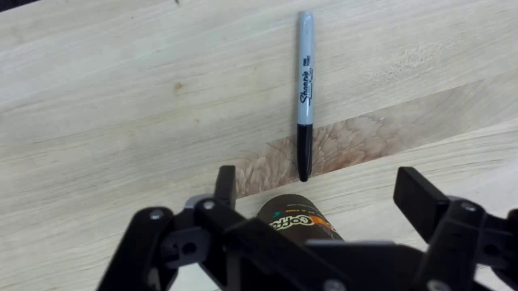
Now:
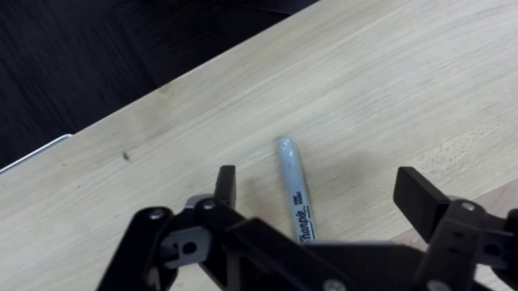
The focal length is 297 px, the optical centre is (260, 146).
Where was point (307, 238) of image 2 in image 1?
[306, 97]
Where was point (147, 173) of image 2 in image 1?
[191, 18]
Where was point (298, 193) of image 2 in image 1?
[307, 56]
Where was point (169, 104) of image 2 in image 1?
out of view
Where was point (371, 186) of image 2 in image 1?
[361, 68]
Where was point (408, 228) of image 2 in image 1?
[380, 108]
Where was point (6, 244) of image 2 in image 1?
[60, 55]
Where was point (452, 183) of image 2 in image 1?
[418, 78]
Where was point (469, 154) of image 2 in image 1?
[436, 58]
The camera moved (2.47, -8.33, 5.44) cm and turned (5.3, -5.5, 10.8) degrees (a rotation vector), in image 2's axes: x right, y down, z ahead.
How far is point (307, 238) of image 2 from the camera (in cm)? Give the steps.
Match in image 1: (306, 97)
Lens distortion: small
With the camera's turn undone = (306, 97) rotated by (-5.3, 5.5, -10.8) degrees = (327, 114)
Disparity in y = 114 − 238 = -124 px
Pixels from centre = 114 − 146 = -32 px
Depth = (focal length × move down − pixels from centre × move ahead) ÷ disparity = (297 × (-8.33) − (-32) × 5.44) ÷ (-124) = (-2474.01 − (-174.08)) ÷ (-124) = -2299.93 ÷ (-124) = 18.5 cm
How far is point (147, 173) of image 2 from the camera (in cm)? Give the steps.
Match in image 1: (191, 18)
Lens distortion: small
With the camera's turn undone = (191, 18) rotated by (-5.3, 5.5, -10.8) degrees = (203, 63)
Disparity in y = 63 − 173 = -110 px
Pixels from centre = 63 − 146 = -83 px
Depth = (focal length × move down − pixels from centre × move ahead) ÷ disparity = (297 × (-8.33) − (-83) × 5.44) ÷ (-110) = (-2474.01 − (-451.52)) ÷ (-110) = -2022.49 ÷ (-110) = 18.4 cm
